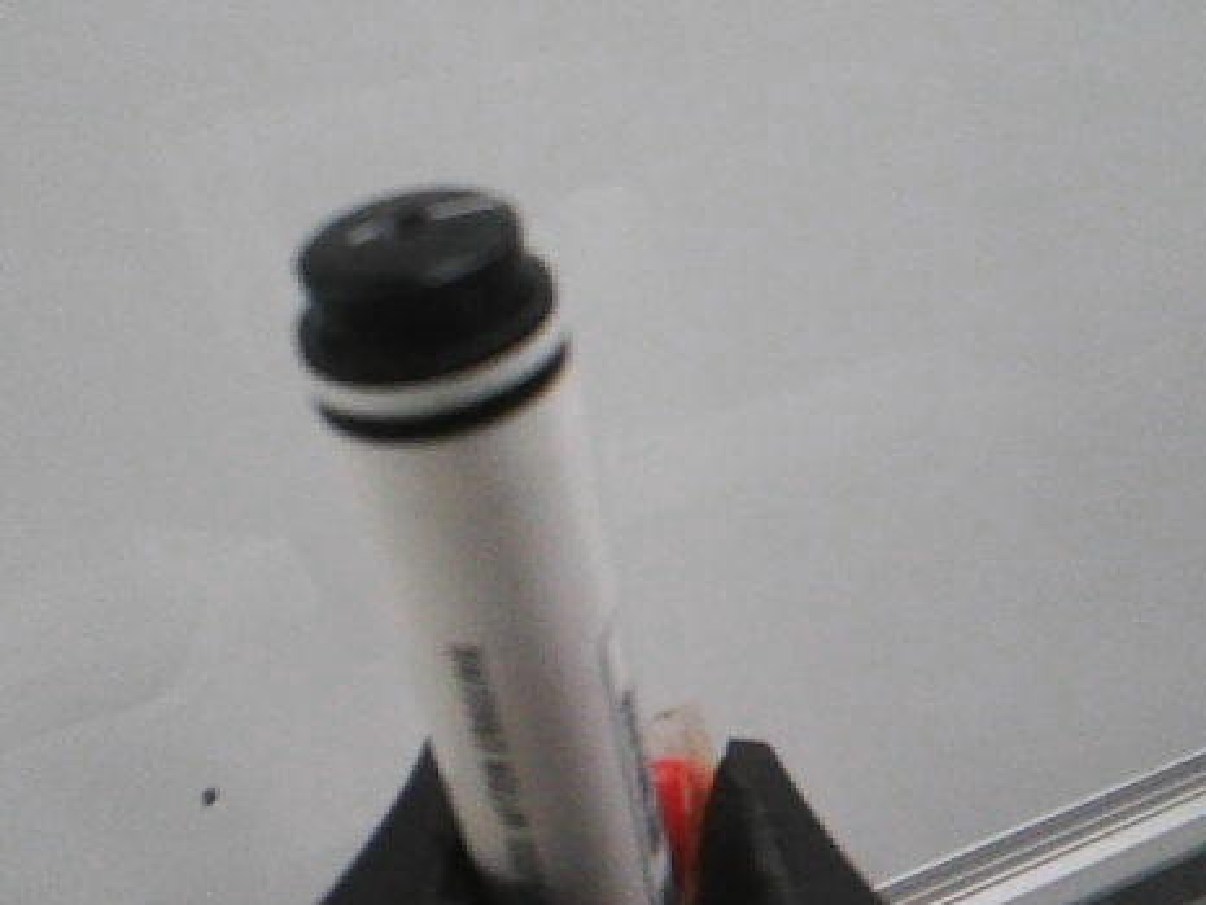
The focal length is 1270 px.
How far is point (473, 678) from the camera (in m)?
0.08
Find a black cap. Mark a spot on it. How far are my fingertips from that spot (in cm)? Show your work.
Where the fingertips would meet: pixel (598, 829), depth ≈ 11.6 cm
Black cap: pixel (426, 286), depth ≈ 6.8 cm
Forward = object depth - fingertip depth = 6.8 - 11.6 = -4.8 cm
Right of the fingertips ≈ -0.9 cm
Down from the fingertips ≈ -4.3 cm
Straight-line distance = √(forward² + right² + down²) = √((-4.8)² + (-0.9)² + (-4.3)²) = 6.5 cm
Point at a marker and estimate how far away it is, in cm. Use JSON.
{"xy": [437, 351], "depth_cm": 6.9}
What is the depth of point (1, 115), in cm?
13.0
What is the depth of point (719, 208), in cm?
16.5
